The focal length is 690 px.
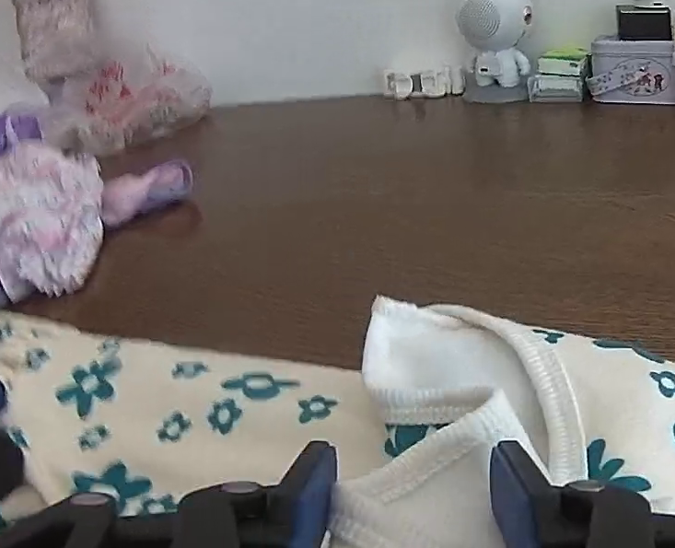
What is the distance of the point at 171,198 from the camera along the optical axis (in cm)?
55.9

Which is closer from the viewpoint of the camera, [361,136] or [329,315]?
[329,315]

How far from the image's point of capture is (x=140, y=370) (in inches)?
10.87

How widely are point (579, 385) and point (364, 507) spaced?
3.00 inches

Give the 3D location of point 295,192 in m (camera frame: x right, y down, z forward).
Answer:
(-0.033, -0.062, 0.530)

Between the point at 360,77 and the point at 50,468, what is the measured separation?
0.698 meters

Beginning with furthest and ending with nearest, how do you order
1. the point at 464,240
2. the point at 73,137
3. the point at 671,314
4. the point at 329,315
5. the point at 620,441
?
the point at 73,137, the point at 464,240, the point at 329,315, the point at 671,314, the point at 620,441

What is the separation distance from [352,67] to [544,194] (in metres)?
0.469

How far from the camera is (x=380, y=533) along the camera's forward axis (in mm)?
140

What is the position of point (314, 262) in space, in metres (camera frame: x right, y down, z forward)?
(-0.013, -0.006, 0.401)

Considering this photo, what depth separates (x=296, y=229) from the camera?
18.03 inches

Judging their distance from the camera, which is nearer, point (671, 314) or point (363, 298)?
point (671, 314)

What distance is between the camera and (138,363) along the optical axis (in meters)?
0.282

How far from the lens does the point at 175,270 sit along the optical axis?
432mm

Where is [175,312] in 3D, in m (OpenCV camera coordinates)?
(-0.090, 0.021, 0.377)

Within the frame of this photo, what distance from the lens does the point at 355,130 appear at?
68.2 cm

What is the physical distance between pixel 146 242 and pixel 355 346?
0.237 metres

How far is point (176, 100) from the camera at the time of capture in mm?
836

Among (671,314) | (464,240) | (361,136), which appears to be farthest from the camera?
(361,136)

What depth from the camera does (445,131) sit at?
0.619 m

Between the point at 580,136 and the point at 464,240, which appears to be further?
the point at 580,136

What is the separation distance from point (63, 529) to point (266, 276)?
31.8 centimetres

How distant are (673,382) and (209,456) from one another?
0.497ft
